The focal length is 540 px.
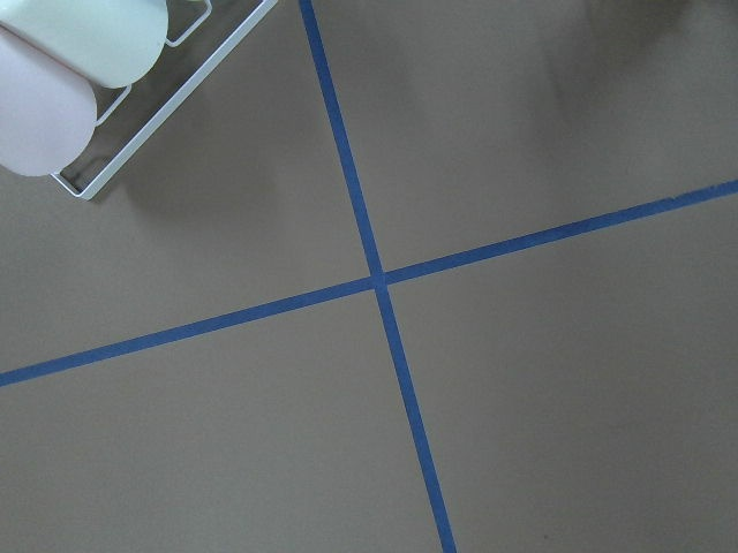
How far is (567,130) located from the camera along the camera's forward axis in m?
0.413

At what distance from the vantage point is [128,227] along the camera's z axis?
42.1 cm

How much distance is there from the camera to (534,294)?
0.411 meters

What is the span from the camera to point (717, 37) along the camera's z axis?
41.2cm

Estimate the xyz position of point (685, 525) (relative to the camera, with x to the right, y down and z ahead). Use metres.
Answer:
(0.238, 0.186, 0.402)

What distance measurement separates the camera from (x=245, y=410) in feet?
1.359

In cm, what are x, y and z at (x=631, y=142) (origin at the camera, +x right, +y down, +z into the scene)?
(20.1, -10.6, 41.2)

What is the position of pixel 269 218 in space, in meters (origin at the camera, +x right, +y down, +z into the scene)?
(-0.078, -0.048, 0.418)

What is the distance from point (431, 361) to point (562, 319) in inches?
4.10

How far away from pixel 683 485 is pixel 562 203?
0.232 metres

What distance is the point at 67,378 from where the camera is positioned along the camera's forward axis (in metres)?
0.419

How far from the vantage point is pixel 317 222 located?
1.367 ft

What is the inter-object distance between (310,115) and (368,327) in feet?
0.562

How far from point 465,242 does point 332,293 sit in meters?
0.109

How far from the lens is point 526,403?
1.340 feet

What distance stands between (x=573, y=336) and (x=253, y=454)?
262 mm

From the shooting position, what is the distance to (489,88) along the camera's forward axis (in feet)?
1.364

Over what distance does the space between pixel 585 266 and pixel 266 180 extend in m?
0.254
